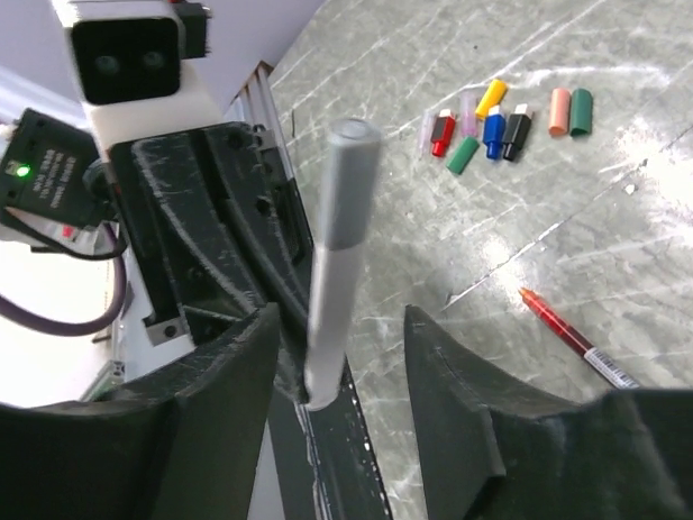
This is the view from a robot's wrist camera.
How far does the uncapped red pen located at x=573, y=336 lie from the point of view of this shot, in mm? A rough figure will do. Say it as you would aloud.
two hundred fifty-seven millimetres
How far does pixel x=297, y=444 lie from the point of view of this shot, in mm? A rough figure will do. Say it as you would aloud.
four hundred nine millimetres
How far does pixel x=571, y=105 lie from the point of view of this shot, in mm? A rough figure will do. Say it as you would aloud.
two hundred ninety-eight millimetres
How far does pixel x=152, y=484 lie from the point of view of this shot, in mm? A rough figure will do. Say it as you would aloud.
sixty-two millimetres
How far does pixel x=197, y=39 lie from the point of view of this shot, in mm? A rough figure will do. Say it as you would aloud.
one hundred ninety-one millimetres
How far does pixel x=493, y=315 lie from the point of view of this shot, in mm? A rough figure will do. Say it as you would aloud.
three hundred six millimetres
Pixel x=628, y=280 — depth, in mm? A rough figure will do. Say it as you would aloud.
two hundred fifty millimetres
How far into the scene is pixel x=662, y=341, counting from the camera, in mm? A rough figure will do. Say it as you would aloud.
two hundred thirty-one millimetres
